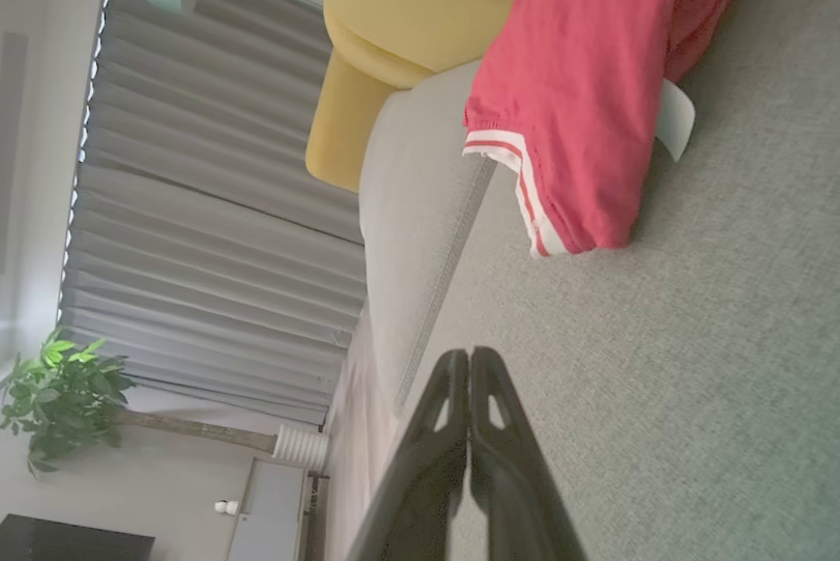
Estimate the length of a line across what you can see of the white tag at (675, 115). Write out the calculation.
True size ≈ 2.4 cm
Opposite edges: (670, 154), (680, 89)
Size in the image = √((680 − 670)² + (154 − 89)²) = 66 px
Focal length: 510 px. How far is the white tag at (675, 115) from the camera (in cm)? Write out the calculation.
Depth = focal length × true size ÷ size in the image = 510 × 2.4 ÷ 66 = 18.5 cm
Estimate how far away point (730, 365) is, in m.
0.155
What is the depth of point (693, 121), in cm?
18.2
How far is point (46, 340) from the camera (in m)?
3.720
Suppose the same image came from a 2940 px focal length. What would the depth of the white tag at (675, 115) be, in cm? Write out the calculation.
Depth = focal length × true size ÷ size in the image = 2940 × 2.4 ÷ 66 = 106.9 cm
